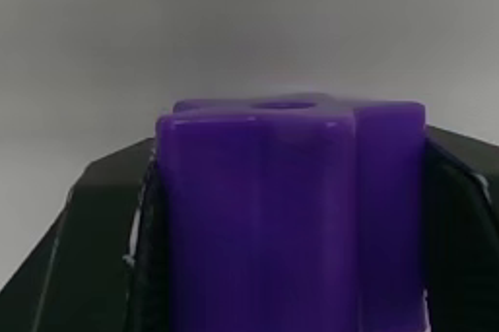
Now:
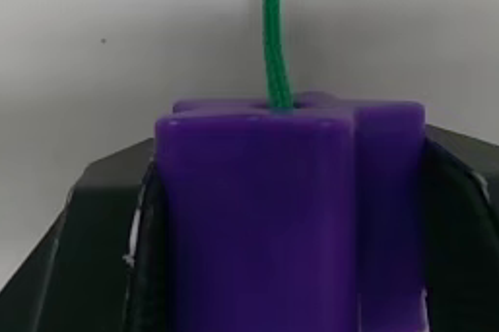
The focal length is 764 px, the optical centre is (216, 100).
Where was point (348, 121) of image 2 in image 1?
on the gripper
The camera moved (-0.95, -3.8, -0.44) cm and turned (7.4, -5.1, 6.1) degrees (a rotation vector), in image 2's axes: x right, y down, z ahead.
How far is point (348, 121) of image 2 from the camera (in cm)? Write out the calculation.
In image 1: it moves with the camera, so can't triangulate
Depth ≈ 8.2 cm
